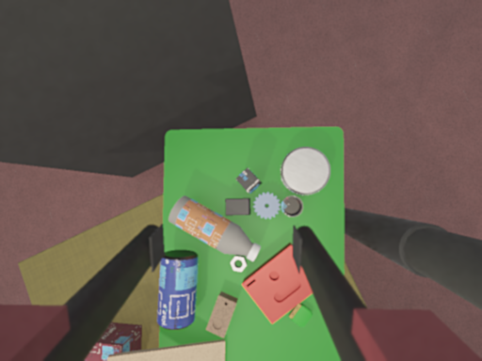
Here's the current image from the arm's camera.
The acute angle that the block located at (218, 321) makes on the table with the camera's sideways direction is 70°.
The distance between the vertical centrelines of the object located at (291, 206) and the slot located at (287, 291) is 14.6 centimeters.
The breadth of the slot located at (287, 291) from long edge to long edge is 1.8 centimeters.
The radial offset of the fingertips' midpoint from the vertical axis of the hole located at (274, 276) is 11.6 centimeters.
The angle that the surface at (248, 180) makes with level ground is 0°.
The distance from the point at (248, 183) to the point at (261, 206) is 6.4 centimeters.
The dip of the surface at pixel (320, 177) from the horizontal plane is 1°.
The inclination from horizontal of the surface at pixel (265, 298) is 0°.
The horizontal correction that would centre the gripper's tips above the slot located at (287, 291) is 14.6 centimeters.
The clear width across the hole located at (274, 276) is 1.7 centimeters.
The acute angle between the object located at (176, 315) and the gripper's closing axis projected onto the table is 88°.
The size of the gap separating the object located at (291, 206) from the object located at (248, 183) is 4.9 centimeters.
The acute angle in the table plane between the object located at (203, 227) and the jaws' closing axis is 28°.
